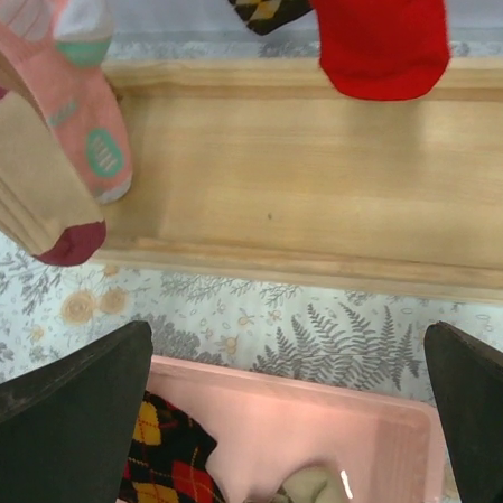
Input: Put a dot at the midpoint of the red sock at pixel (x=385, y=50) and the argyle sock at pixel (x=168, y=486): is the argyle sock at pixel (x=168, y=486) to the dot's right or left?
Output: left
Input: Placing a thin print of this photo face down on a lightbox and looking down through the paper, which side would the argyle sock at pixel (x=168, y=486) appear on: right or left?
Output: right
Input: Which half of the photo would a careless crop have to discard to lose the red sock at pixel (x=385, y=50), left or right?
Output: right
